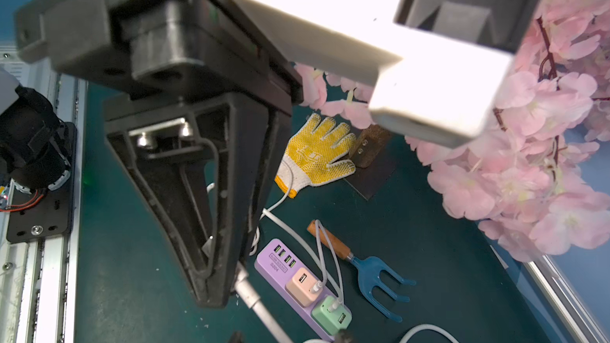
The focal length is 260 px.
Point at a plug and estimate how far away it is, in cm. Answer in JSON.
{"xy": [335, 320], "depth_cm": 34.0}
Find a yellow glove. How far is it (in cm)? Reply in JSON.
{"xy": [319, 143], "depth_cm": 57.6}
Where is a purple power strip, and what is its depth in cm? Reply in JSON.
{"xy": [275, 270], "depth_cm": 39.8}
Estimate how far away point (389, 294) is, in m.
0.446
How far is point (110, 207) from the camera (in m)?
0.426
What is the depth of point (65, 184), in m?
0.418
